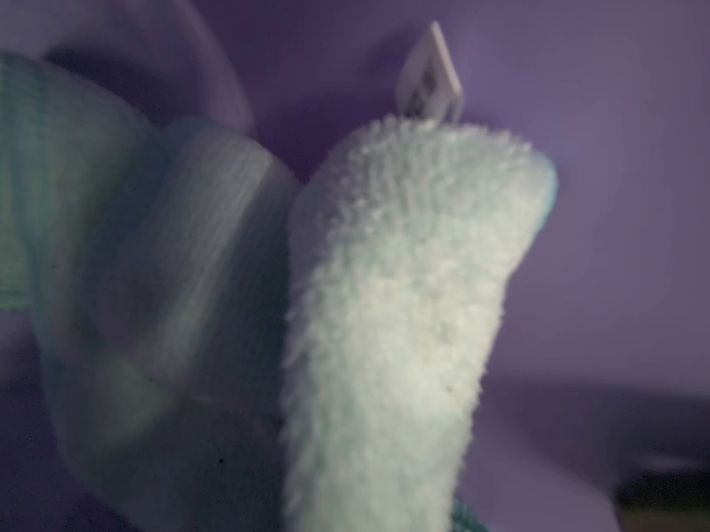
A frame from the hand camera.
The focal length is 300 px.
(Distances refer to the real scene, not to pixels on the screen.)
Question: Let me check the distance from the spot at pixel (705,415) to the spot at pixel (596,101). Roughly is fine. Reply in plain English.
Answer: Best guess: 58 millimeters.

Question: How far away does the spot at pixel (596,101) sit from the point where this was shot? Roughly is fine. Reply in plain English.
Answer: Approximately 47 millimeters.

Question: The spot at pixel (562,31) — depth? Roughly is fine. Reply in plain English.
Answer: That's 47 millimeters.

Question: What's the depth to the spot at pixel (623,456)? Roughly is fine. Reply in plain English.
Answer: Roughly 61 millimeters.

